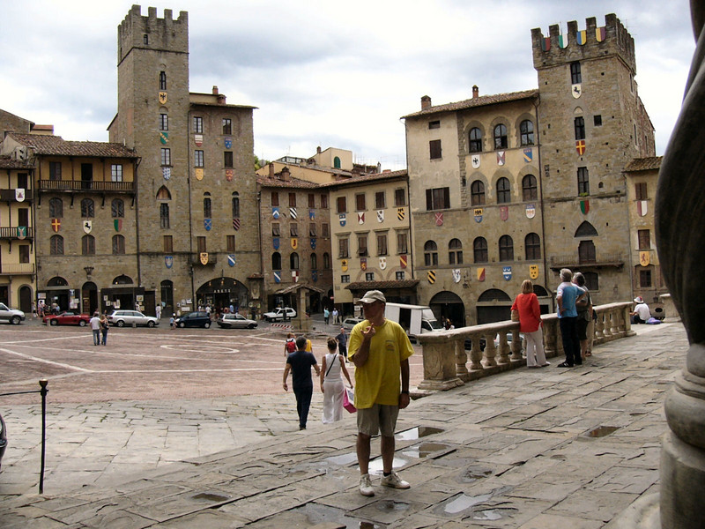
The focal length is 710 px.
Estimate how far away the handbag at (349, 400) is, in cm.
1390.0
